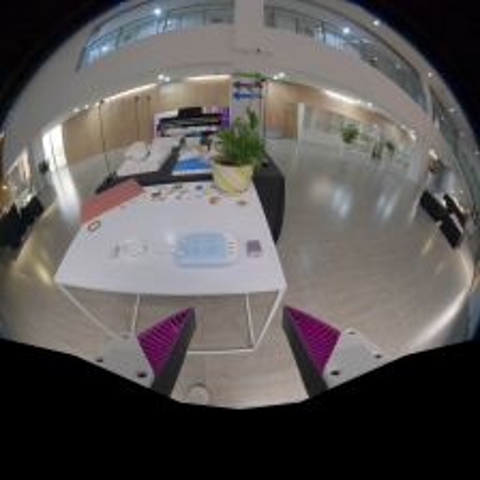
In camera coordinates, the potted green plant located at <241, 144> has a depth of 638 mm.
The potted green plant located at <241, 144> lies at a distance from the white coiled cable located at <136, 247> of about 520 mm.
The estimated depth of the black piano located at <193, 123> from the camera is 3200 mm.
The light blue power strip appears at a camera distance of 512 mm.
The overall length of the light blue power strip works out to 172 mm.
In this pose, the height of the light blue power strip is 35 mm.
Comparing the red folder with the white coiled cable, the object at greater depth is the red folder.
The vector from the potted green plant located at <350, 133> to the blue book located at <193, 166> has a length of 4713 mm.
